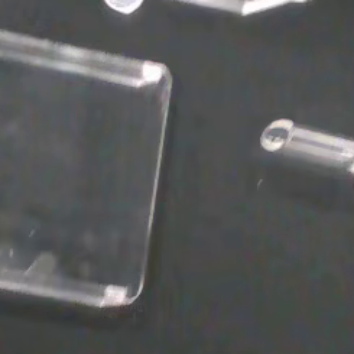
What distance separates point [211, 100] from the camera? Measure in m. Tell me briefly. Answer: The distance between the lens and point [211, 100] is 0.357 m.
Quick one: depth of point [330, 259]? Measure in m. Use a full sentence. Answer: Relative to the camera, point [330, 259] sits at a depth of 0.343 m.
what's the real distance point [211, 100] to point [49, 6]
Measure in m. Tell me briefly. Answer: The distance separating point [211, 100] and point [49, 6] is roughly 0.076 m.
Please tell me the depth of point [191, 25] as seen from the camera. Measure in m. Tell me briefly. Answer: The picture puts point [191, 25] at a depth of 0.369 m.
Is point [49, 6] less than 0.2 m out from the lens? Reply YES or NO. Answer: NO
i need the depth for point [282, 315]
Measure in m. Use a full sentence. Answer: From the look of it, point [282, 315] is 0.330 m from the camera.
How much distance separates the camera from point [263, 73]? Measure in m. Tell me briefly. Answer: Point [263, 73] appears at a camera distance of 0.368 m.
